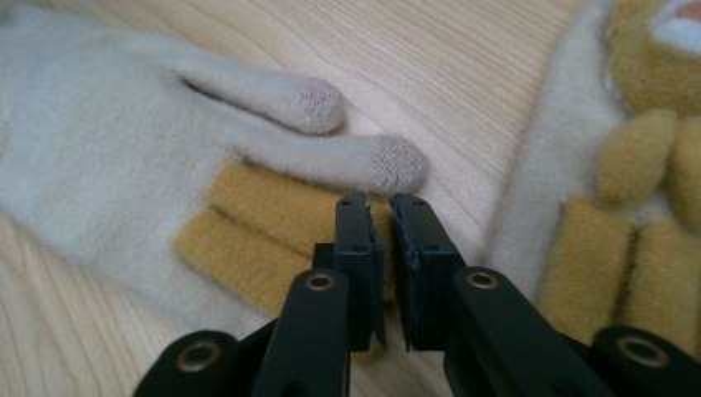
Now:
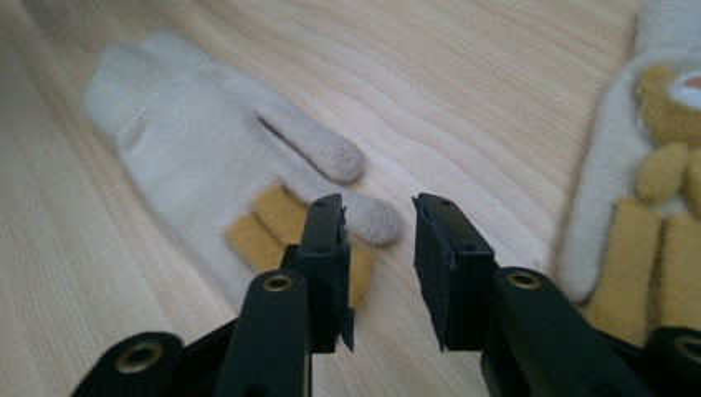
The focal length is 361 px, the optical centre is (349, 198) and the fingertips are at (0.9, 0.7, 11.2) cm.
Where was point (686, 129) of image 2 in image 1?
[675, 87]
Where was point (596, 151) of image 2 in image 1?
[540, 125]
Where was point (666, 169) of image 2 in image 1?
[640, 151]
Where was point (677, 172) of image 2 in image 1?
[657, 156]
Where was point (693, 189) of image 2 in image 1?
[682, 182]
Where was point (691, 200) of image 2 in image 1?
[679, 200]
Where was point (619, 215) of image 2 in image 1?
[567, 225]
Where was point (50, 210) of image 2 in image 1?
out of view
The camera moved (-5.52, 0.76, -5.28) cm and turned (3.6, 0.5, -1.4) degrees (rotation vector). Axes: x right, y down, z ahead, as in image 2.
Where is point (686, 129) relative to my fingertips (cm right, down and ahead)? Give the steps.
In image 1: (675, 87)
Lens distortion: small
Without the rotation = (675, 87) rotated by (-3.6, -0.5, 1.4) degrees = (666, 120)
Disparity in x = 666 − 686 = -20 px
Pixels from centre = 666 − 349 = 317 px
Depth = (focal length × move right − pixels from centre × move ahead) ÷ disparity = (361 × (-5.52) − 317 × (-5.28)) ÷ (-20) = (-1992.72 − (-1673.76)) ÷ (-20) = -318.96 ÷ (-20) = 15.9 cm
Right of the camera ≈ 15.0 cm
Down from the camera ≈ -3.1 cm
Offset = (right, down, depth) − fingertips = (15.0, -3.1, 15.9) − (0.9, 0.7, 11.2) = (14.1, -3.8, 4.7) cm
Would closing now pinch that exact spot? no
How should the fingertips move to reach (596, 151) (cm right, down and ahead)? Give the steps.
In image 1: (540, 125)
Lens distortion: small
Without the rotation = (540, 125) rotated by (-3.6, -0.5, 1.4) degrees = (535, 153)
Disparity in x = 535 − 596 = -61 px
Pixels from centre = 535 − 349 = 186 px
Depth = (focal length × move right − pixels from centre × move ahead) ÷ disparity = (361 × (-5.52) − 186 × (-5.28)) ÷ (-61) = (-1992.72 − (-982.08)) ÷ (-61) = -1010.64 ÷ (-61) = 16.6 cm
Right of the camera = (x − centre x) × depth ÷ focal length = (596 − 349) × 16.6 ÷ 361 = 11.4 cm
Down from the camera = (y − centre y) × depth ÷ focal length = (151 − 198) × 16.6 ÷ 361 = -2.2 cm
Offset = (right, down, depth) − fingertips = (11.4, -2.2, 16.6) − (0.9, 0.7, 11.2) = (10.5, -2.9, 5.4) cm
Would closing now pinch that exact spot? no
